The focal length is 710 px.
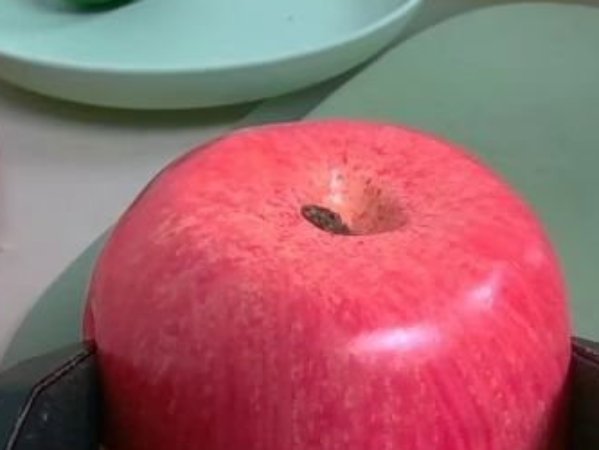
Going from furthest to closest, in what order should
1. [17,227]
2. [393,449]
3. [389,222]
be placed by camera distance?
[17,227], [389,222], [393,449]

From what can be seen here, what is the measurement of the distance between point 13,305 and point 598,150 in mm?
181

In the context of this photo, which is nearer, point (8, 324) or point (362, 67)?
point (8, 324)

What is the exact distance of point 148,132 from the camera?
23.0 centimetres

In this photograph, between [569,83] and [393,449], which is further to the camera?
[569,83]

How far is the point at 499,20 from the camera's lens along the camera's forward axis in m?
0.303

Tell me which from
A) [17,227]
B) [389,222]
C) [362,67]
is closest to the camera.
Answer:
[389,222]

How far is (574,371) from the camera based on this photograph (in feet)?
0.312

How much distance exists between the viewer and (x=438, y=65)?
0.883 ft

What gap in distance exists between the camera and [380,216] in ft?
0.334

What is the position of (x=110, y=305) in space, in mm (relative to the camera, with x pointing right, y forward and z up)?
(-25, 94, -11)

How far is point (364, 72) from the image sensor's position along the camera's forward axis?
0.854ft

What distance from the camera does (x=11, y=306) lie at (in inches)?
6.67

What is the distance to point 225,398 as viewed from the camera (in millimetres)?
80

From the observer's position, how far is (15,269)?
180mm

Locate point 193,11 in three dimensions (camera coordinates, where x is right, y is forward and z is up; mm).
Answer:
(-42, 291, 84)

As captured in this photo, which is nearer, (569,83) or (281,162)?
(281,162)

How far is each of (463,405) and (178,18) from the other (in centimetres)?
23.8

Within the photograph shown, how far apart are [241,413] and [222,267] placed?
0.059 feet

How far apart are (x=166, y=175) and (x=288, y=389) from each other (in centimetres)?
4.4

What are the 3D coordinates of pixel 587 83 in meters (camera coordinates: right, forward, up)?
(0.102, 0.266, 0.050)

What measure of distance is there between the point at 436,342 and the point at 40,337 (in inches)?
4.33

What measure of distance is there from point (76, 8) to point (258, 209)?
22.4 centimetres
